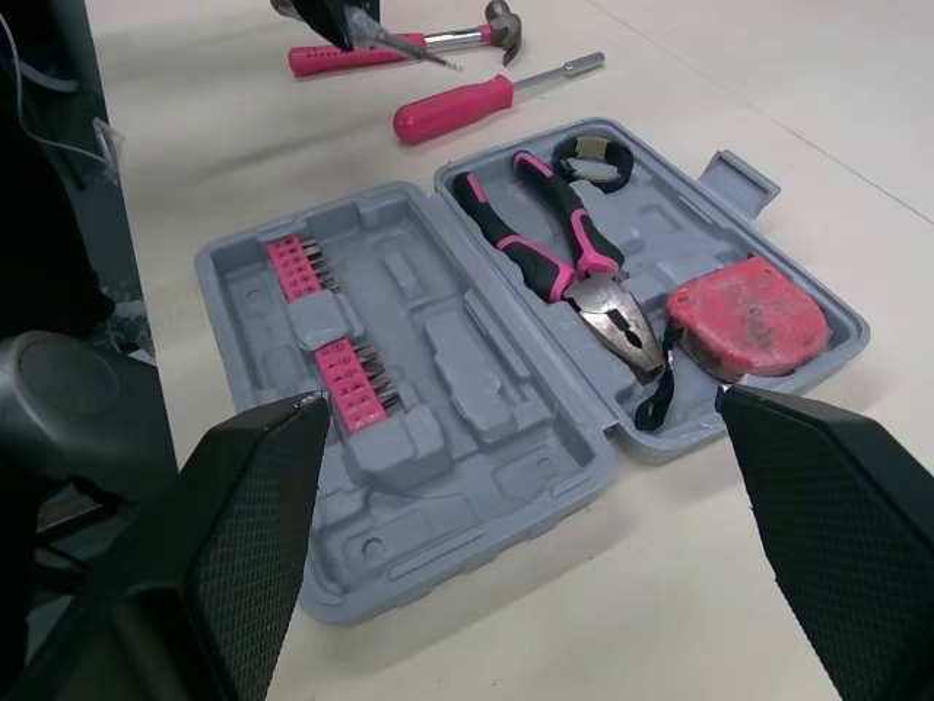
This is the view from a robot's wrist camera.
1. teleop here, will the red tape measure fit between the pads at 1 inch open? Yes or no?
no
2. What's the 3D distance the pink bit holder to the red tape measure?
about 6.8 inches
